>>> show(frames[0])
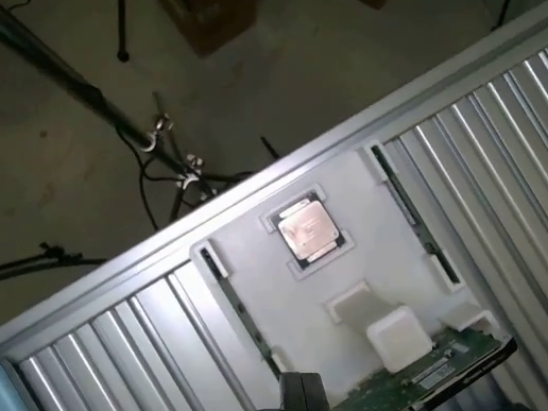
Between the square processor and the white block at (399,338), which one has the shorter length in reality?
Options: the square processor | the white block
the white block
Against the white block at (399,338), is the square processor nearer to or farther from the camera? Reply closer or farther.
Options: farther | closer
farther
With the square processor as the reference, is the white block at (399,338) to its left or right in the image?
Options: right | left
right
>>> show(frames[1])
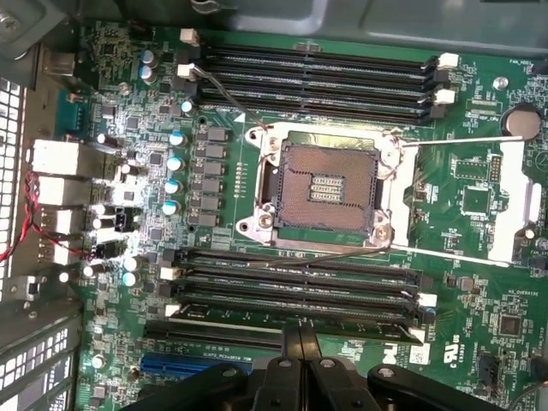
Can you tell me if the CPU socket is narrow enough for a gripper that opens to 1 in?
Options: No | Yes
No
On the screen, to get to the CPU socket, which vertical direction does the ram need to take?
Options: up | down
up
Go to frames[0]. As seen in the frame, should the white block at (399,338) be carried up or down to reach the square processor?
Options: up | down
up
